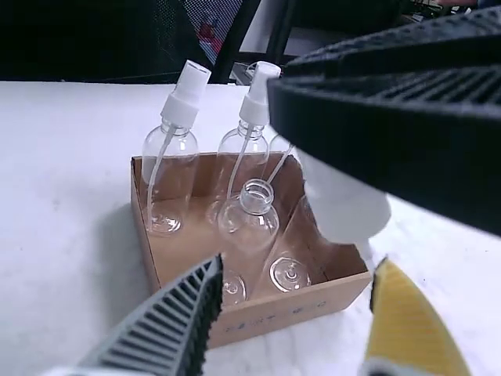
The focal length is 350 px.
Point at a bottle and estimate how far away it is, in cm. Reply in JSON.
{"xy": [169, 146], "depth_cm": 26.4}
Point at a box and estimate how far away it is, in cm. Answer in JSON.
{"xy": [169, 256], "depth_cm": 30.9}
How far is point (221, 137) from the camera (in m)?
0.465
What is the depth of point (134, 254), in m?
0.305
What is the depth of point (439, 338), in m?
0.089
